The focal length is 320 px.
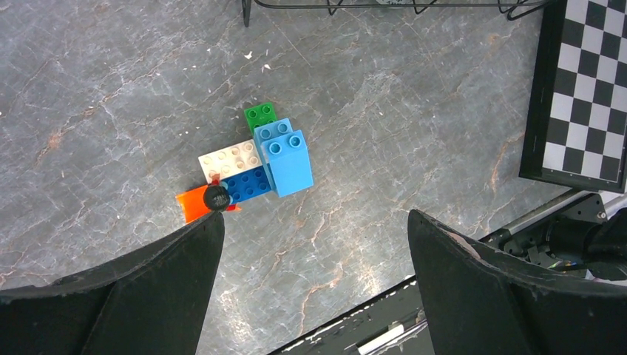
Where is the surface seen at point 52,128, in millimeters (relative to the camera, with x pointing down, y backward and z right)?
(-54, -340, -287)

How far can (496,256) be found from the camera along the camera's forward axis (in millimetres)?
91

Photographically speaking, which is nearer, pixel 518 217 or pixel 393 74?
pixel 393 74

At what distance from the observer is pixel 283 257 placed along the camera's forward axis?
40.2 centimetres

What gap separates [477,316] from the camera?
0.276 feet

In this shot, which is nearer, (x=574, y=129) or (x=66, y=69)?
(x=66, y=69)

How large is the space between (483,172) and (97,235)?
0.506 m

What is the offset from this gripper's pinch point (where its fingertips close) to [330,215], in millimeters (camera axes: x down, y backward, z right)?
(29, -266, 18)

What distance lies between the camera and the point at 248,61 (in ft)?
1.264

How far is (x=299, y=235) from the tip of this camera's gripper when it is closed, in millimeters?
263

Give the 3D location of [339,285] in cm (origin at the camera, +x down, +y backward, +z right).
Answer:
(14.0, -42.0, 2.7)

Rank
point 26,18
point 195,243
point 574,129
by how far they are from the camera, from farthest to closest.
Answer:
point 574,129
point 26,18
point 195,243

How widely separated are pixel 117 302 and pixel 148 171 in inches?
13.04

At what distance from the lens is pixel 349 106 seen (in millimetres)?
416

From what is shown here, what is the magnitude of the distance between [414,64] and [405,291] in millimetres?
312

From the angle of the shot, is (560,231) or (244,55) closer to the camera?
(244,55)

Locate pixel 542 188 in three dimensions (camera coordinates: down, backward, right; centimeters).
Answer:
(1.5, -49.2, 34.7)

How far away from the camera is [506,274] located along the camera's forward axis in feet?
0.249

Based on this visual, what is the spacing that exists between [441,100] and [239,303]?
0.381 meters

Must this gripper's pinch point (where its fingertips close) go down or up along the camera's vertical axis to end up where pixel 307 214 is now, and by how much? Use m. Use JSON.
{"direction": "down", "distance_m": 0.027}

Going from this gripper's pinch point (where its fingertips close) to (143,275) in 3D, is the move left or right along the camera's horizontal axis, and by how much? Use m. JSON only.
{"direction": "left", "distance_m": 0.043}

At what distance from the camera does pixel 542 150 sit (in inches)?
17.60

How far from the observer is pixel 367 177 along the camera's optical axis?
0.425 m

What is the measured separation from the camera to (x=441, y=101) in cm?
44.7

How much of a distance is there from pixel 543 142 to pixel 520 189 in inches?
3.05

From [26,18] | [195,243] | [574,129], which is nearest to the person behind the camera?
[195,243]
